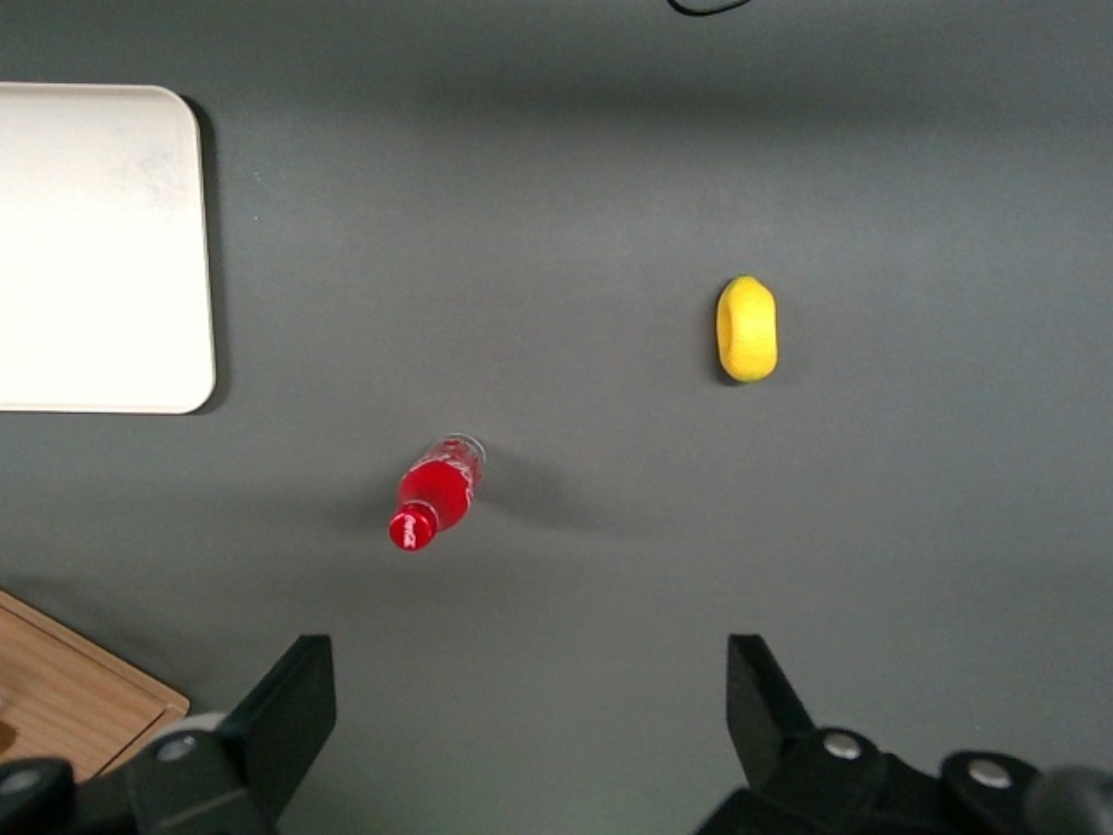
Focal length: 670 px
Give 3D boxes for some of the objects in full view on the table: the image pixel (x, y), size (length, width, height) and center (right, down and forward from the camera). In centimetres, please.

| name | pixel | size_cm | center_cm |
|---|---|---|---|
| red soda bottle | [437, 491] | [4.6, 3.8, 19.8] | [-8.1, 4.4, 49.9] |
| yellow plastic object | [745, 308] | [7.9, 4.1, 6.7] | [15.0, -7.1, 54.4] |

